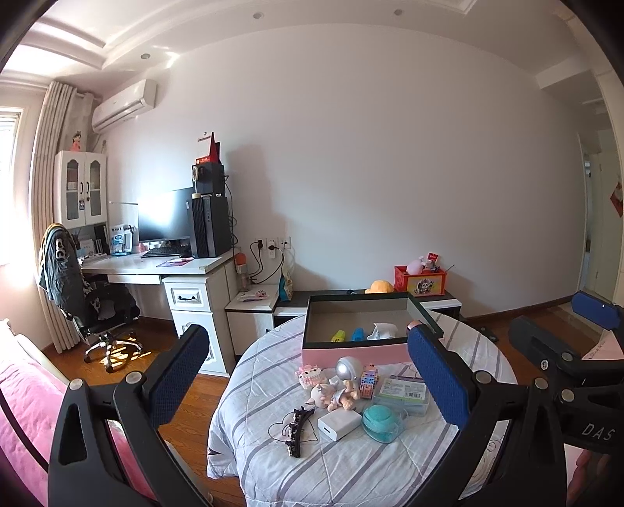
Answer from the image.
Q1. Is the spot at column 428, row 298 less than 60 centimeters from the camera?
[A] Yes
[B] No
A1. B

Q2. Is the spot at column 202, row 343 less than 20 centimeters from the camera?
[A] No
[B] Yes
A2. B

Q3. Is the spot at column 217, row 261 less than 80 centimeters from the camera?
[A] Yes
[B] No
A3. B

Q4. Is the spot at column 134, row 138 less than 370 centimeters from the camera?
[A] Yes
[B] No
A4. A

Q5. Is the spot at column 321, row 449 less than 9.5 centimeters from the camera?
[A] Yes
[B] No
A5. B

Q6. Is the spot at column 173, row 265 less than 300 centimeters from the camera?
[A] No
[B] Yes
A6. B

